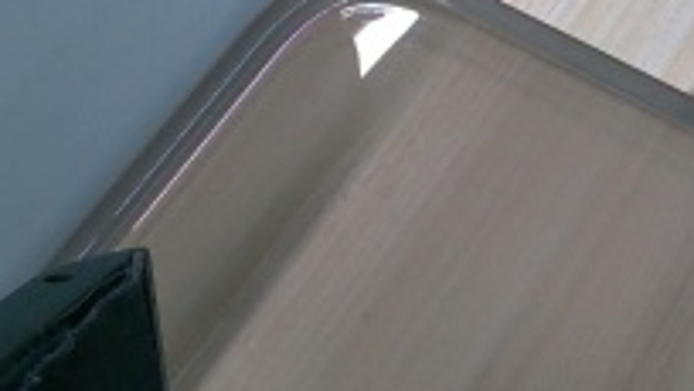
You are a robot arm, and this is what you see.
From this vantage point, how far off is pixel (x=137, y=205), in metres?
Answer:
0.18
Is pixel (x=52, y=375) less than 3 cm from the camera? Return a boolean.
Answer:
False
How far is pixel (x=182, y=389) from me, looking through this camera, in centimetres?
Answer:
16
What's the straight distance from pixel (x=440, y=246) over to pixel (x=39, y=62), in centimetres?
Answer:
8
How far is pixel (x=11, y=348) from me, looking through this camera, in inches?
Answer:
3
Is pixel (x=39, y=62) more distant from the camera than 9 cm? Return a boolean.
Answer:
True
